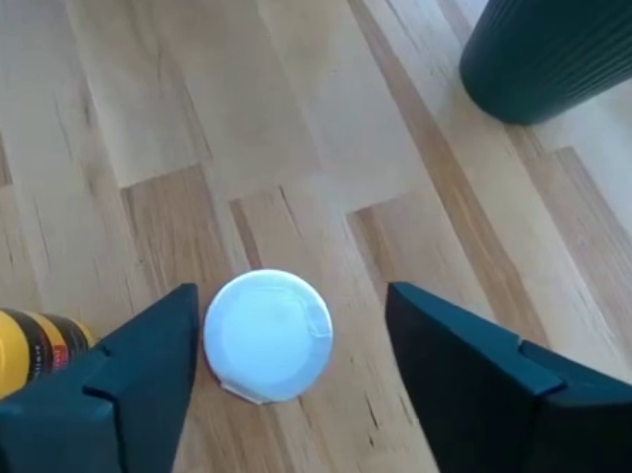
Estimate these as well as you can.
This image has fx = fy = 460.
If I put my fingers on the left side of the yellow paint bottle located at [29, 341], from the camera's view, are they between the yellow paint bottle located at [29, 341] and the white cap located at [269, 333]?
no

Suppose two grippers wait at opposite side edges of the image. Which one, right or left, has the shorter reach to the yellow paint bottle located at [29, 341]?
left

